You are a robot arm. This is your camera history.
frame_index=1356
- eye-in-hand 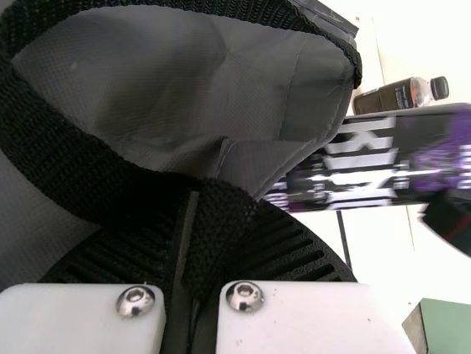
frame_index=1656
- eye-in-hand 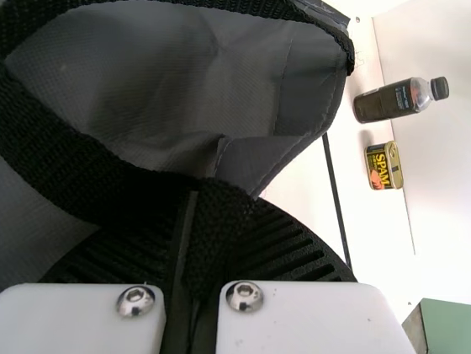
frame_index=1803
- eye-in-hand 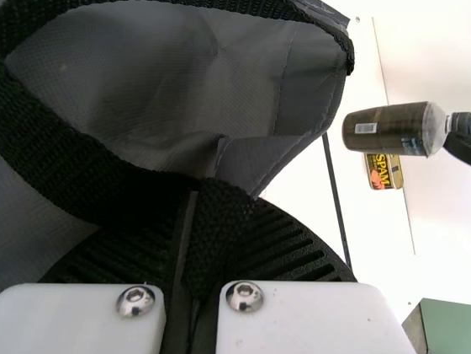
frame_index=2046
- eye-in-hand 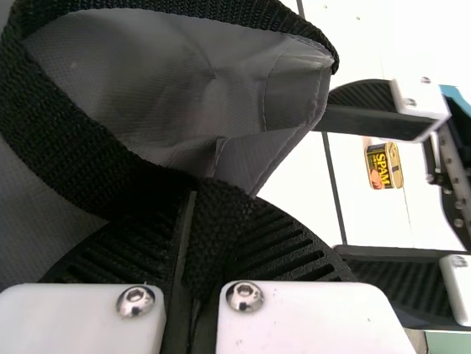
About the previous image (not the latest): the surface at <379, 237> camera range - 69.2 cm
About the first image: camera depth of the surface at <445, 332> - 235.7 cm
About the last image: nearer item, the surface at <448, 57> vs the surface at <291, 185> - The surface at <291, 185>
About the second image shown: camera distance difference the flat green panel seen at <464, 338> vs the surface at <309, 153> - 171.8 cm
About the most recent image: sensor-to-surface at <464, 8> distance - 66.3 cm
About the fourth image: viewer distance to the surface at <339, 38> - 67.0 cm
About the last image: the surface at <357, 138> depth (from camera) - 67.2 cm
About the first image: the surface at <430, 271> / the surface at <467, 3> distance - 59.3 cm
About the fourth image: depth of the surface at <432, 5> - 70.4 cm
